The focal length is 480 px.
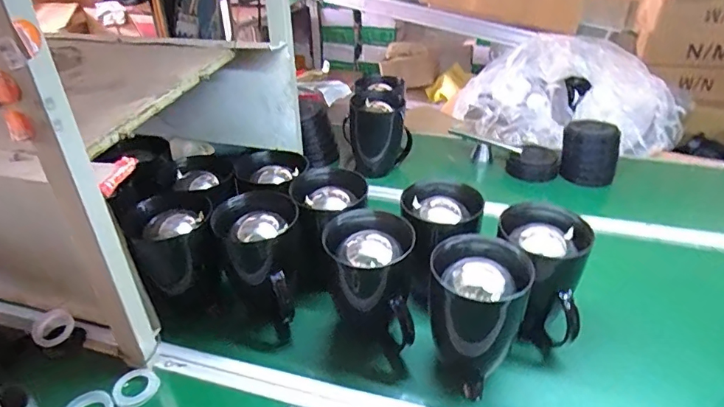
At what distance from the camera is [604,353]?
0.747m

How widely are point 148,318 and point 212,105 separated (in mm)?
577

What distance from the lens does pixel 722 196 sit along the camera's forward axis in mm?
1184

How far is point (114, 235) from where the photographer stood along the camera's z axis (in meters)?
0.616

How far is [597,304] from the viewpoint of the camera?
0.869 m

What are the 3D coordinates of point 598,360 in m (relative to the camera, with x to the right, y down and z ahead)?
(0.365, 0.242, 0.737)

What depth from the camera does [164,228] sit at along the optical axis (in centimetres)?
72.0

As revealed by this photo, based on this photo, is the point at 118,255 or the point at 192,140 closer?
the point at 118,255

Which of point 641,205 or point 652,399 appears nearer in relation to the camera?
point 652,399

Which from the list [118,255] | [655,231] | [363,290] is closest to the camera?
[118,255]

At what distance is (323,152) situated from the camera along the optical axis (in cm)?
125.0

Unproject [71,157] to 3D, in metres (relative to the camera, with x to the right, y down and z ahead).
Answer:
(-0.328, -0.052, 0.537)

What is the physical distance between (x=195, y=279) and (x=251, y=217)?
0.131 m

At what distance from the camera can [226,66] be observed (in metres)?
0.999

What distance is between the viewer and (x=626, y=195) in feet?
3.993

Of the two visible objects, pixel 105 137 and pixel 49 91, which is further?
pixel 105 137

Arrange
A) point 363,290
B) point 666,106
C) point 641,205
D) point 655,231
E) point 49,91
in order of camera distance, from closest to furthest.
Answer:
point 49,91, point 363,290, point 655,231, point 641,205, point 666,106

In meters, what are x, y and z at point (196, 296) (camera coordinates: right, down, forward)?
(-0.263, 0.147, 0.756)

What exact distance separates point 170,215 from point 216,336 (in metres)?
0.207

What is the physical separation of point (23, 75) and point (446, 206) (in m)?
0.575

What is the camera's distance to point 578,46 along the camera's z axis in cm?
175.6

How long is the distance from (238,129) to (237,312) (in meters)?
0.591

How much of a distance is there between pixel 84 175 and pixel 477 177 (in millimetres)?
957
